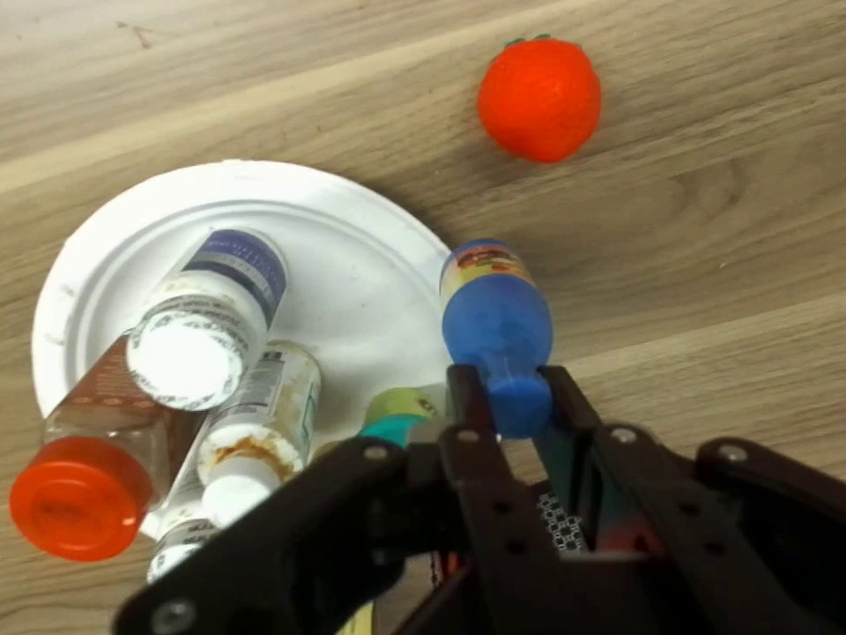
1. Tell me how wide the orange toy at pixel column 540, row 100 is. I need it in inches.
1.7 inches
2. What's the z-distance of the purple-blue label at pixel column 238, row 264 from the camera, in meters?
0.249 meters
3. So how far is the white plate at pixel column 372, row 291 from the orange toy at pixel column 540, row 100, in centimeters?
11.4 centimeters
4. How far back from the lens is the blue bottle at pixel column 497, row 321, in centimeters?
18.7 centimeters
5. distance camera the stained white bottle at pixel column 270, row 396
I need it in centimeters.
26.1 centimeters
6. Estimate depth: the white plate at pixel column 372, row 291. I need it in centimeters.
29.7 centimeters
